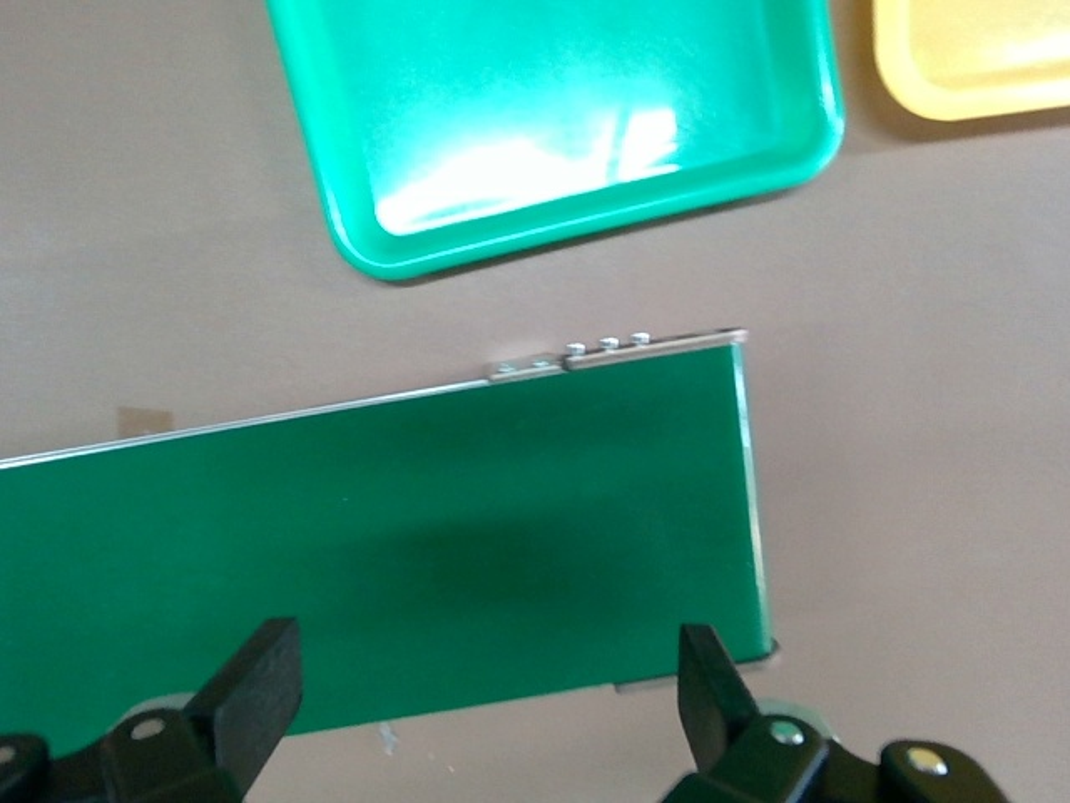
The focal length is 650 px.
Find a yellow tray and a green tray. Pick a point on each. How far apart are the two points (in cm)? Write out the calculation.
Yellow tray: at (957, 59), depth ≈ 32.5 cm
Green tray: at (477, 129), depth ≈ 32.6 cm
Difference across the image ≈ 24.6 cm
Depth difference = 32.6 − 32.5 = 0.1 cm
Total distance = √(difference across the image² + depth difference²) = √(24.6² + 0.1²) = 24.6 cm
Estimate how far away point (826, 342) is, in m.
0.350
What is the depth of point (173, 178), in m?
0.326
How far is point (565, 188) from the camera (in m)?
0.332
